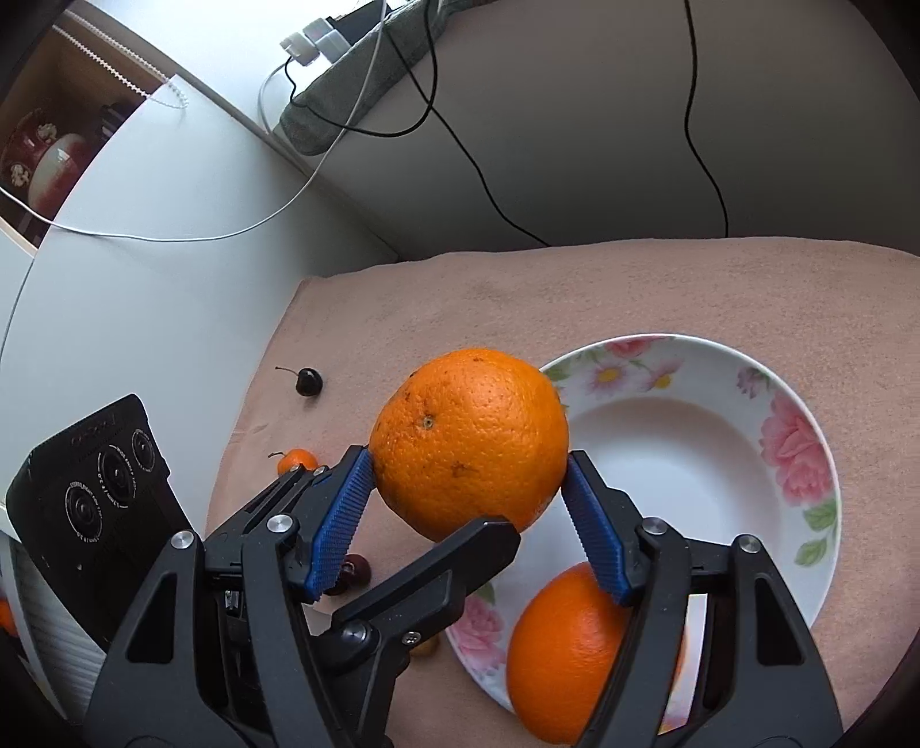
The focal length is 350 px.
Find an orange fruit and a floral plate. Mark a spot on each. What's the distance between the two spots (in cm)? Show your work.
Orange fruit: pixel (471, 440), depth ≈ 10.2 cm
Floral plate: pixel (682, 422), depth ≈ 13.0 cm
Difference across the image ≈ 9.2 cm
Depth difference = 13.0 − 10.2 = 2.8 cm
Total distance = √(difference across the image² + depth difference²) = √(9.2² + 2.8²) = 9.6 cm
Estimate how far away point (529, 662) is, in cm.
7.8
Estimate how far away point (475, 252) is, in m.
0.279
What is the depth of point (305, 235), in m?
0.467
